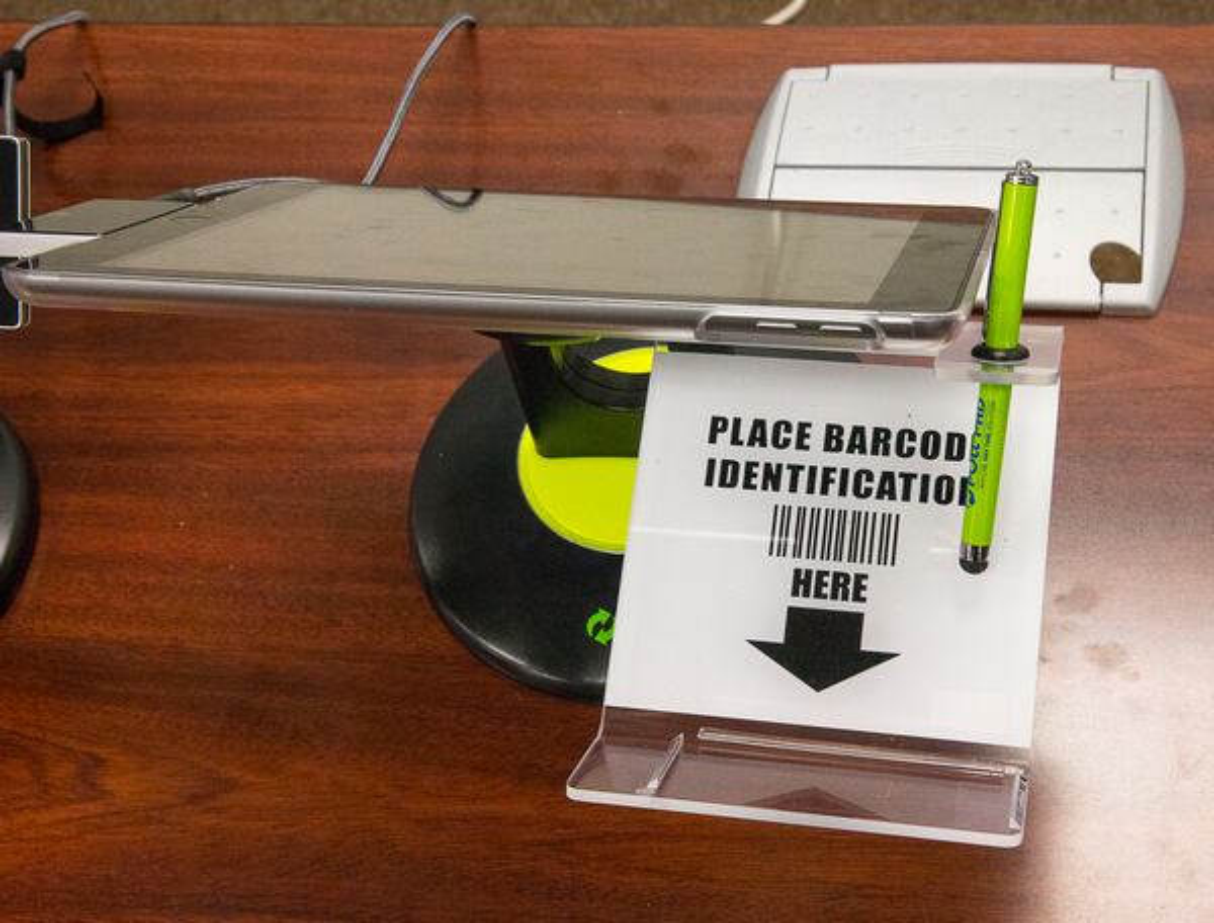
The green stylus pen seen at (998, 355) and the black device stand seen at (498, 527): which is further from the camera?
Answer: The black device stand.
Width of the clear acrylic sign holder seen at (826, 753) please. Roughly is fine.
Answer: About 5 inches.
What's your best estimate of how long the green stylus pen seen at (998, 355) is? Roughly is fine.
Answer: About 5 inches.
